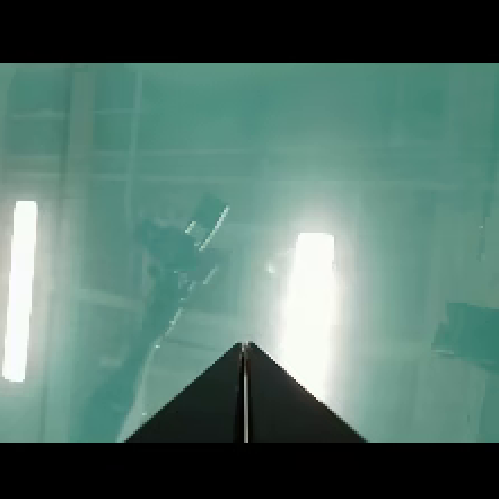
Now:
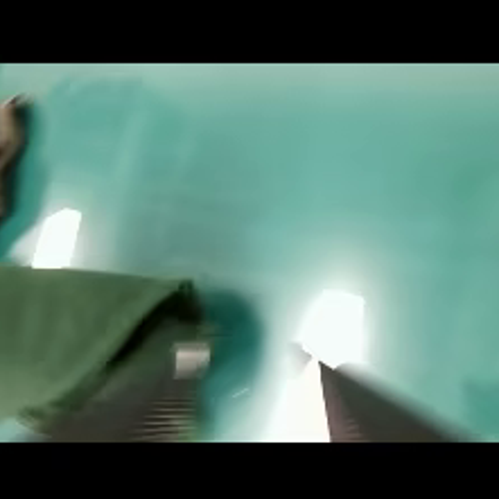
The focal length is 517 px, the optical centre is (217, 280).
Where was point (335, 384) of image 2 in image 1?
on the gripper
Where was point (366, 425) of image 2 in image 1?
on the gripper
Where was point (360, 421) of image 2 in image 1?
on the gripper
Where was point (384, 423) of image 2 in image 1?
on the gripper
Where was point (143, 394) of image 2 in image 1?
on the gripper
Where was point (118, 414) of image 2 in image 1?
on the gripper
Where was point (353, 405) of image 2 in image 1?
on the gripper
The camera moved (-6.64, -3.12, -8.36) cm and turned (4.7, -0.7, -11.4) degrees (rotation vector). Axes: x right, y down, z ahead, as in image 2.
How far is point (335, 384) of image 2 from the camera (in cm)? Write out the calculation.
In image 1: it moves with the camera, so can't triangulate
Estimated depth ≈ 13.3 cm
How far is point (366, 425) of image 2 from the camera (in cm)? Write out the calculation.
In image 1: it moves with the camera, so can't triangulate
Estimated depth ≈ 10.7 cm
